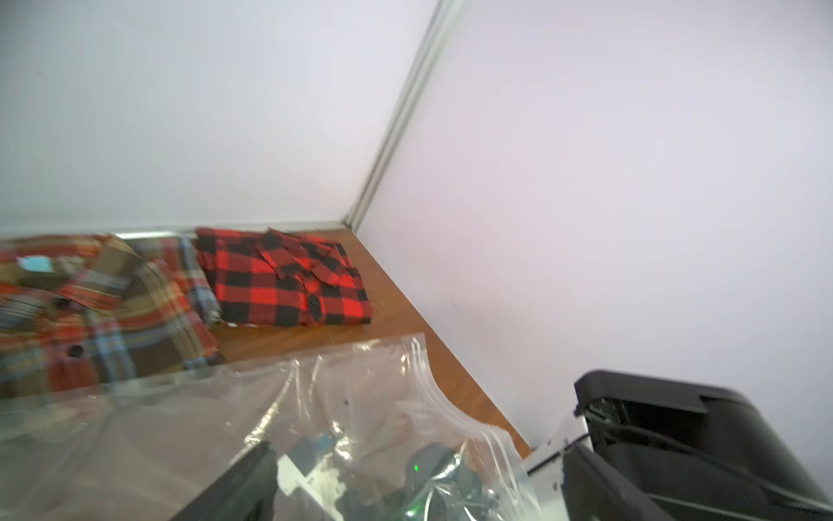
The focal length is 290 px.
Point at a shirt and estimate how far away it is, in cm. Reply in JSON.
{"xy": [282, 279], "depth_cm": 50.1}
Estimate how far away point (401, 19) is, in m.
0.53
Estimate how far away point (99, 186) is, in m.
0.40
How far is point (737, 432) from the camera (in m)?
0.17
